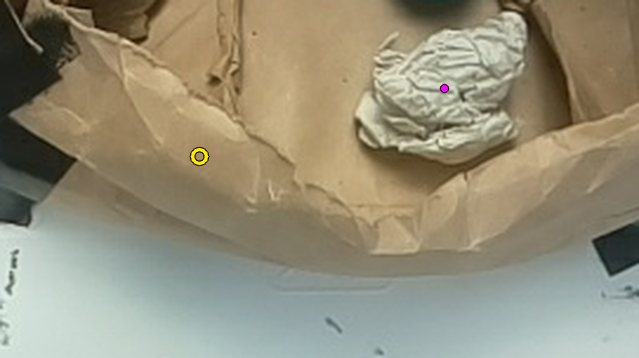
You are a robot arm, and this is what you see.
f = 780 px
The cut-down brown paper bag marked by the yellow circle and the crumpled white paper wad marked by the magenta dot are 13 cm apart.
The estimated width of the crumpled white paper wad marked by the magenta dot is 5 cm.
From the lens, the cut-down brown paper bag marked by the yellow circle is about 17 cm away.
